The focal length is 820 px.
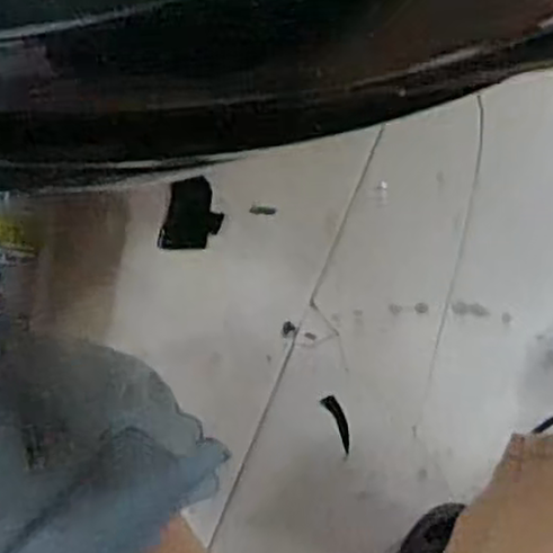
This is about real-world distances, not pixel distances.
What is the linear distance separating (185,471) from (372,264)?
338 mm

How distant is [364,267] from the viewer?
794mm

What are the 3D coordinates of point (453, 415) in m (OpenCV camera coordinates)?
(0.175, 0.137, 0.806)

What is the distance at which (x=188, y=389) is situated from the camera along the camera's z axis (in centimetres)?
77.4

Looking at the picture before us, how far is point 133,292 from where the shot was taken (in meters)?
0.77

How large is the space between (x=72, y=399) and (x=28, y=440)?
1.63 inches

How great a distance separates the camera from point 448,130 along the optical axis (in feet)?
2.61

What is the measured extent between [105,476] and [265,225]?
0.35 m

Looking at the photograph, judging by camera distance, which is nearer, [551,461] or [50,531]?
[50,531]

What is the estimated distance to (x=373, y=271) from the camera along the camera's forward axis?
79.6 centimetres

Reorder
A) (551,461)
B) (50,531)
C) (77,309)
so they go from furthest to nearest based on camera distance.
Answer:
1. (77,309)
2. (551,461)
3. (50,531)

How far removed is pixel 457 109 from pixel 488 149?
0.05m

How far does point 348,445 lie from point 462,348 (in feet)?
0.49

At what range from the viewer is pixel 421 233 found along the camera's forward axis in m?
0.80

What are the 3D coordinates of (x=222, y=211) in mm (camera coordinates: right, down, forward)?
(-51, -62, 782)

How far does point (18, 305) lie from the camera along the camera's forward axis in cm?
69.3

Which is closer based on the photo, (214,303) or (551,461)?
(551,461)

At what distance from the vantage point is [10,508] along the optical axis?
1.520ft

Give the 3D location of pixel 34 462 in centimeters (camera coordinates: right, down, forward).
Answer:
(-14.1, 10.8, 48.1)

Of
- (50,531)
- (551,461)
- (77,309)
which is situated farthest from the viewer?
(77,309)

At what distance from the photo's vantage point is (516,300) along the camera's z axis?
0.82 meters

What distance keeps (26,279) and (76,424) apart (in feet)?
0.74
